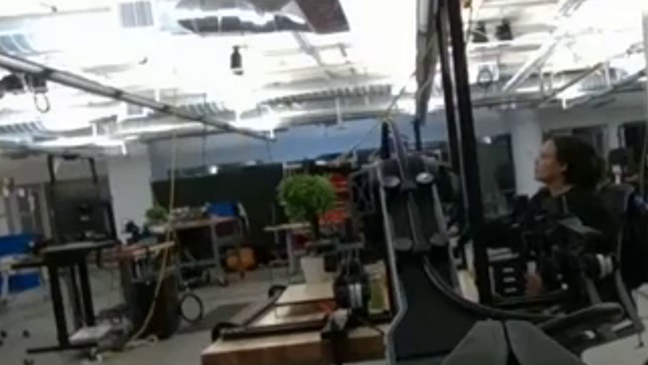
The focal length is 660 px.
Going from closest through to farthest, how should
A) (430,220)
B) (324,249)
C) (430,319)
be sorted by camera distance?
(430,319) → (430,220) → (324,249)

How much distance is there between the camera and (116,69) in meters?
6.16

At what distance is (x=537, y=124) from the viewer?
5.59 meters

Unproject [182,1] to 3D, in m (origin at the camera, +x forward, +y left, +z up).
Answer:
(5.293, 1.018, 1.343)

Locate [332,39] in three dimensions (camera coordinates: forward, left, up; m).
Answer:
(5.764, -0.093, 1.208)

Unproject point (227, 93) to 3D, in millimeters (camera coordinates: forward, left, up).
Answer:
(6078, 814, 764)

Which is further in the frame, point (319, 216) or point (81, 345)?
point (81, 345)

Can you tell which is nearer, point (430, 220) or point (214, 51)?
point (430, 220)

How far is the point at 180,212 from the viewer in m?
6.14

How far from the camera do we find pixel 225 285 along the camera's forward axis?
6.10 meters

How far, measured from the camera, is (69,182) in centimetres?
627.9

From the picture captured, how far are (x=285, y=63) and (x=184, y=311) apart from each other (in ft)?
7.72

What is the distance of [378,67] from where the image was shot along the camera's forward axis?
590.9 cm

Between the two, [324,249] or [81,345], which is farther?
[81,345]

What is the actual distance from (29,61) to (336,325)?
4.87 metres

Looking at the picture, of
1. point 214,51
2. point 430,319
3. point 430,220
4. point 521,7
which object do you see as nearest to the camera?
point 430,319

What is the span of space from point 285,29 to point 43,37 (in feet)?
5.82

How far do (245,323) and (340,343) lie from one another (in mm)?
460

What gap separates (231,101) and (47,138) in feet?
5.37

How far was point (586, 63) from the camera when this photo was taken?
5370 millimetres

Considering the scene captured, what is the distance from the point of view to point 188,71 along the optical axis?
6.11m

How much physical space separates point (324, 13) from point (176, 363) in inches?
109.49

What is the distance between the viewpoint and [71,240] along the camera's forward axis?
6.14 meters
